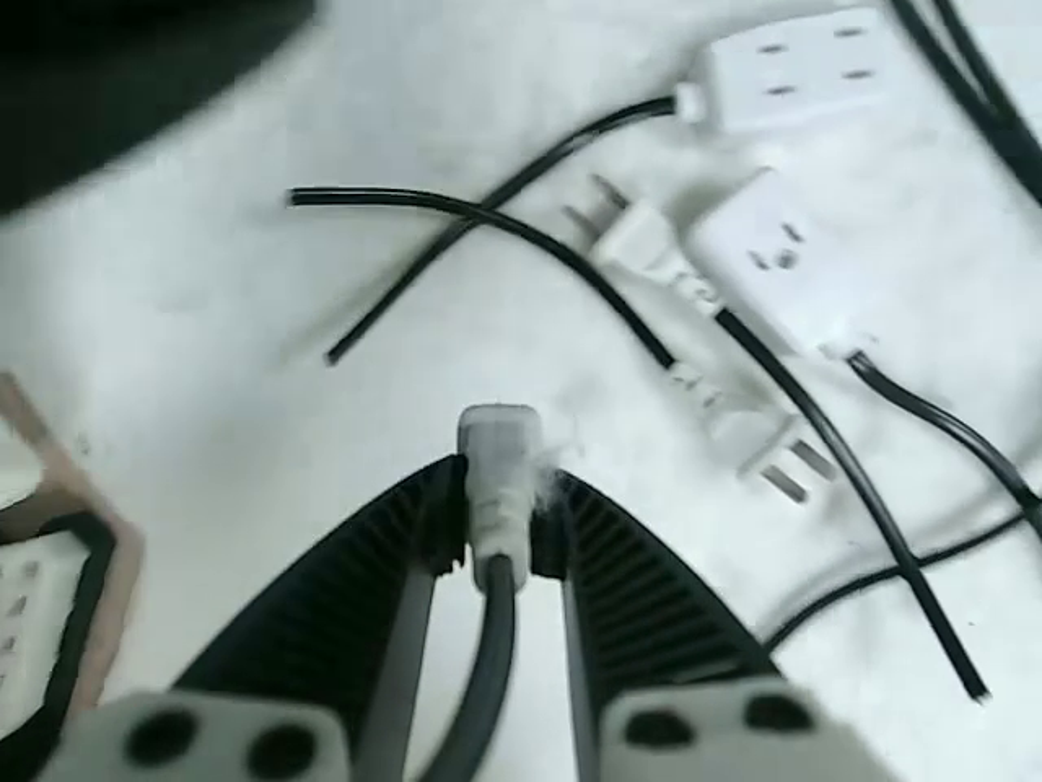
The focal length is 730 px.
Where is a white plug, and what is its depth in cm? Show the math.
Pixel: (497, 445)
Opposite edges: (468, 501), (547, 492)
Size in pixels = sqrt((547 - 468)**2 + (501 - 492)**2) = 80 px
True size ~ 1.4 cm
Depth = focal length * true size / size in pixels = 730 * 1.4 / 80 = 12.8 cm
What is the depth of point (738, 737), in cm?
7.3
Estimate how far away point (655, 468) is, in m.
0.22
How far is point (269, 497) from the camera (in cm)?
21.6
